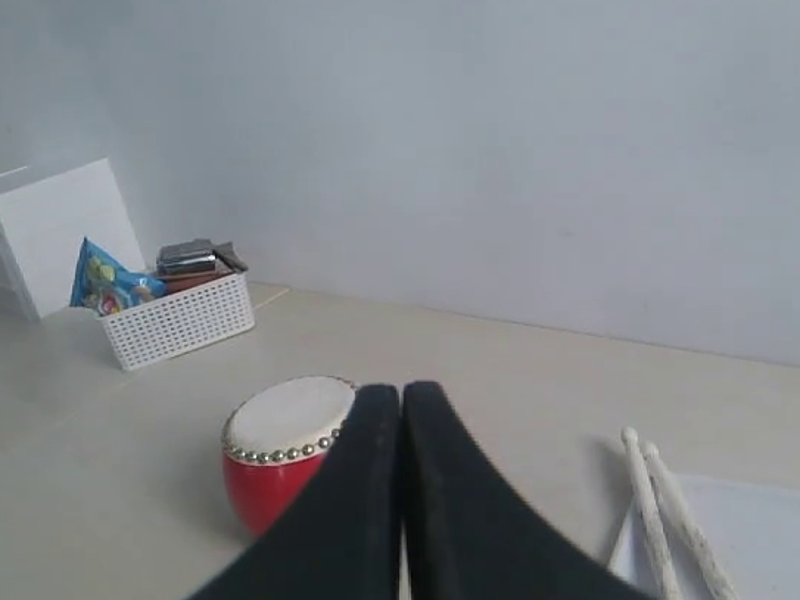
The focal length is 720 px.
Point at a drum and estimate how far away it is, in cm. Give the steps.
Pixel: (279, 437)
Edge pixels: (228, 499), (327, 376)
Size in pixels = √((327 − 228)² + (499 − 376)²) = 158 px
Real size ≈ 13.1 cm
Depth = focal length × real size ÷ size in pixels = 720 × 13.1 ÷ 158 = 59.7 cm
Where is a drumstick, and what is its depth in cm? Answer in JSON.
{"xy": [654, 540], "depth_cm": 52.3}
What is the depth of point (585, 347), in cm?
83.4
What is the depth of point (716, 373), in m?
0.725
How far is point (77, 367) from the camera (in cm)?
113.3
